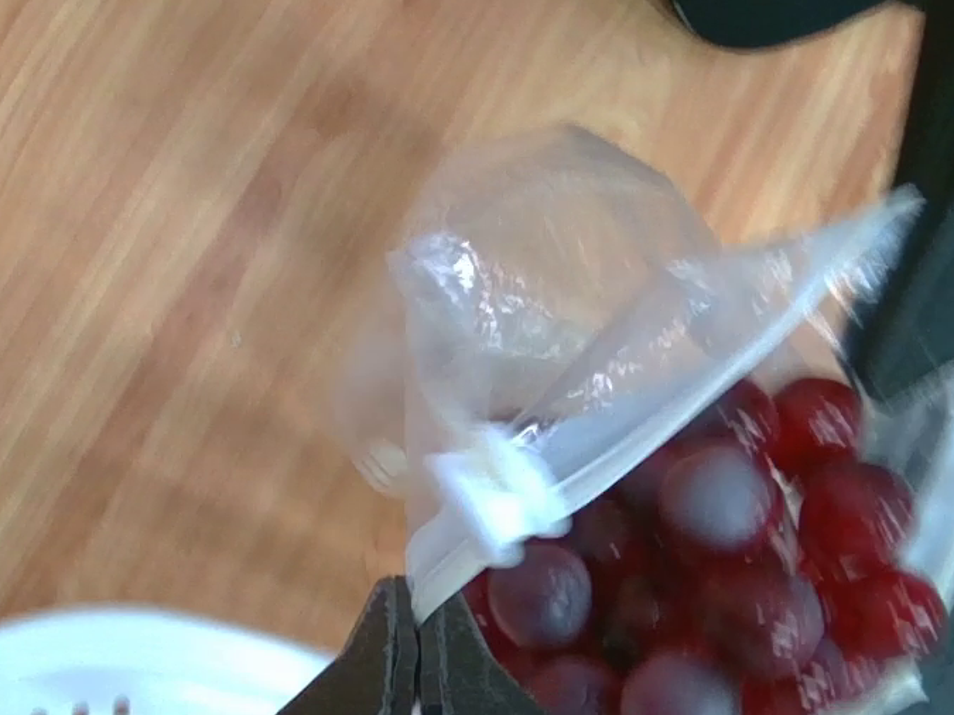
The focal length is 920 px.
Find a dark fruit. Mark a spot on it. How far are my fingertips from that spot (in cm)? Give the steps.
Where the fingertips would meet: at (419, 606), depth: about 14.9 cm
Dark fruit: at (816, 400), depth: about 18.5 cm
Forward = object depth - fingertip depth = 18.5 - 14.9 = 3.6 cm
Right of the fingertips: about 8.0 cm
Down from the fingertips: about -3.7 cm
Straight-line distance = sqrt(forward^2 + right^2 + down^2) = sqrt(3.6^2 + 8.0^2 + (-3.7)^2) = 9.5 cm
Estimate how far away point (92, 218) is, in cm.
28.0
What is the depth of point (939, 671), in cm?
42.5
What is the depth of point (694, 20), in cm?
34.2
